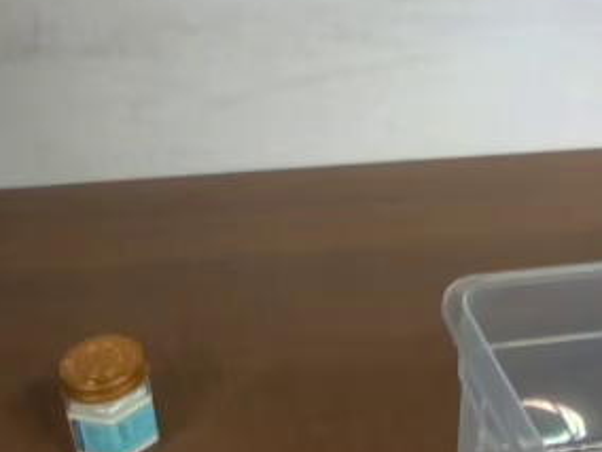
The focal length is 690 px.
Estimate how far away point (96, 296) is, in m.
0.456
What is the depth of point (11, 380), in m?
0.382
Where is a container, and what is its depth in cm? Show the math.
Position in the image: (107, 372)
Endpoints: (66, 406), (150, 394)
Span in the image = sqrt((150 - 66)^2 + (406 - 394)^2) = 85 px
True span ≈ 3.7 cm
Distance = focal length * true span / span in the image = 690 * 3.7 / 85 = 30.0 cm
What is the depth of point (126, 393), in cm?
30.8
